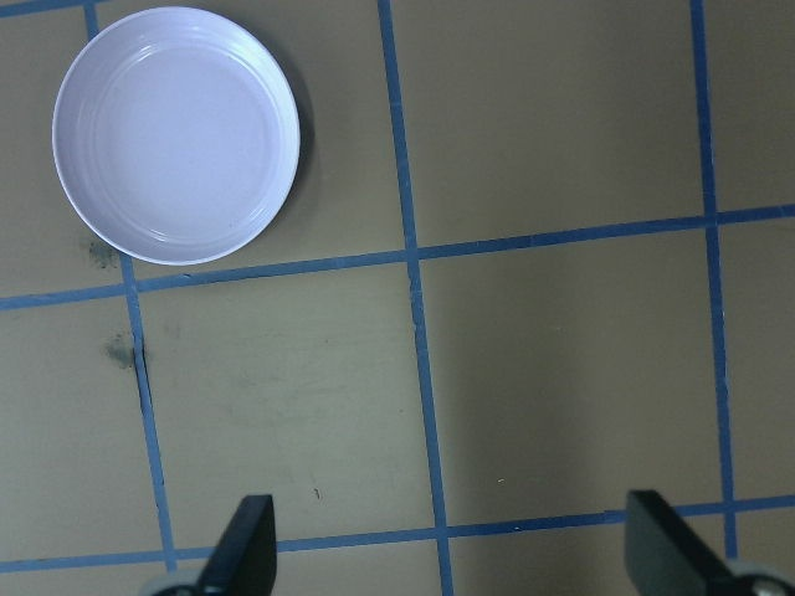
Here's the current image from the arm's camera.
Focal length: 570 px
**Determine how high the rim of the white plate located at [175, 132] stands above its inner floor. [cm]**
2.2 cm

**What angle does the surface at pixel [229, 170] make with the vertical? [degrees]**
89°

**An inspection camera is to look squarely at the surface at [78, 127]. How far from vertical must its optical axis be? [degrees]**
37°

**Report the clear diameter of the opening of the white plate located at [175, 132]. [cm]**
18.8 cm

